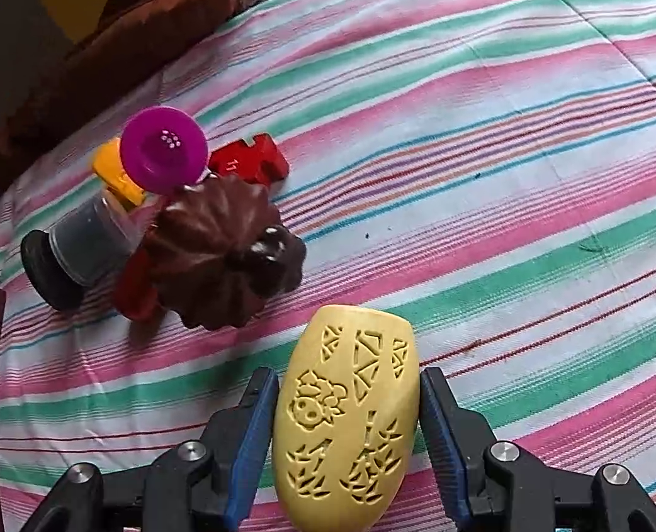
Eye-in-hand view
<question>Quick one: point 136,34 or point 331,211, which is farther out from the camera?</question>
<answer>That's point 136,34.</answer>
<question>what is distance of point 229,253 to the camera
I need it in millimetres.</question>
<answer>Its depth is about 135 mm.</answer>
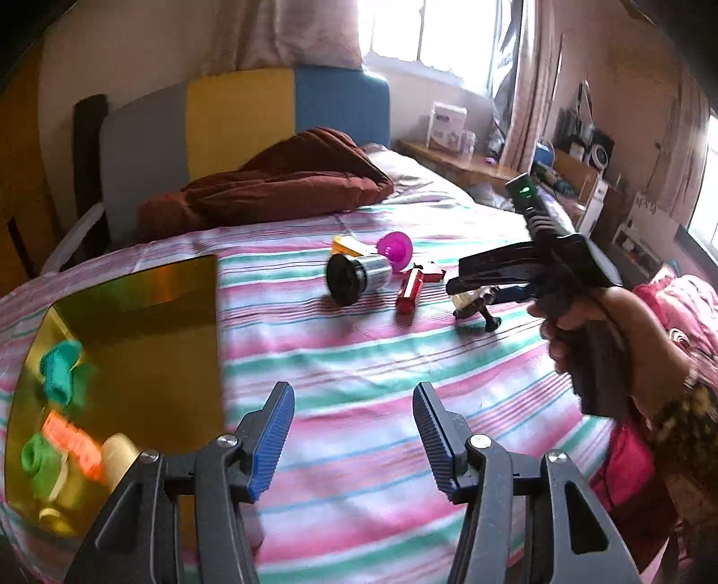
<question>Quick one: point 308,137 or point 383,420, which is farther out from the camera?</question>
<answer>That's point 308,137.</answer>
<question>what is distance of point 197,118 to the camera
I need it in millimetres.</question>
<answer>Its depth is about 638 mm.</answer>
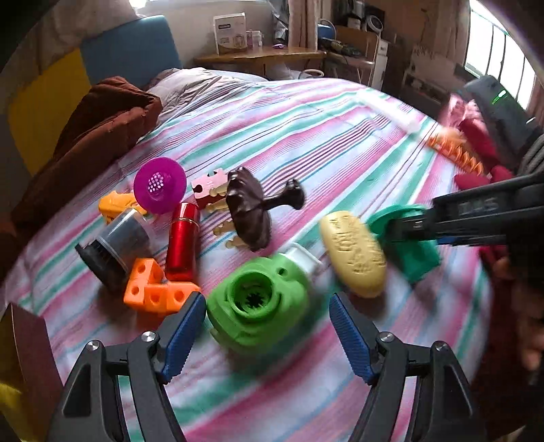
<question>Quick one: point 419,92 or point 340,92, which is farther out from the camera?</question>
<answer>That's point 419,92.</answer>
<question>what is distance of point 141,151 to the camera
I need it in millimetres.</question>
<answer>Its depth is about 270 mm.</answer>
